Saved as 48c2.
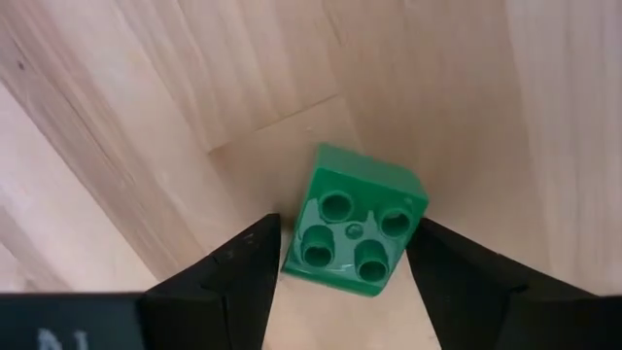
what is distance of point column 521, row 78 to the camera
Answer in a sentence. It's 0.085 metres away.
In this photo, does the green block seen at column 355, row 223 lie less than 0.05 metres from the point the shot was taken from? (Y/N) N.
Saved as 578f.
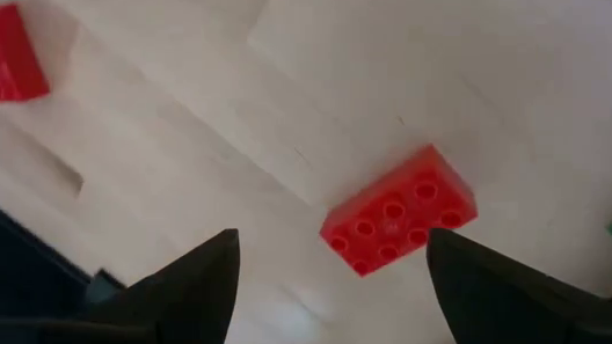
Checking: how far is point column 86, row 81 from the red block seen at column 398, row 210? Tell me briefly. Around 0.174 metres.
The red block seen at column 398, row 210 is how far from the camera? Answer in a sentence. The red block seen at column 398, row 210 sits about 0.154 metres away.
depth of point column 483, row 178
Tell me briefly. Estimated at 0.158 metres.
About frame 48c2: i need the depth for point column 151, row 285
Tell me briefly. Estimated at 0.121 metres.
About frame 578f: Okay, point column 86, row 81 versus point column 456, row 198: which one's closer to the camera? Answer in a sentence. Point column 456, row 198 is nearer.
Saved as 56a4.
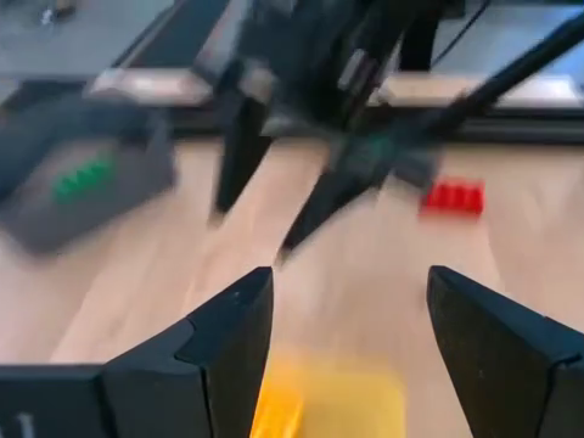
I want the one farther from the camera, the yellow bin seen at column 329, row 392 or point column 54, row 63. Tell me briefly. Looks like point column 54, row 63.
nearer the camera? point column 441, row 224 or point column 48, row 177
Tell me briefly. Point column 441, row 224, it seems.
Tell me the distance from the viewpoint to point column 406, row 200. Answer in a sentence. Point column 406, row 200 sits about 0.415 metres away.
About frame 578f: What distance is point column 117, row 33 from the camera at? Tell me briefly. About 0.178 metres from the camera.
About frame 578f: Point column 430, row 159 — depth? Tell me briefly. Close to 0.150 metres.
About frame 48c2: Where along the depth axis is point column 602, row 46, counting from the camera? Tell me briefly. About 0.082 metres.
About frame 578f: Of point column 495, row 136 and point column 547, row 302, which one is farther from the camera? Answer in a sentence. Point column 495, row 136 is further.
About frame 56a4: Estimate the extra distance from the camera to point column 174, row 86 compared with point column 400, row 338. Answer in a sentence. My estimate is 0.301 metres.
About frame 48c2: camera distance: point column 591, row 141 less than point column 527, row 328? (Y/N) N.
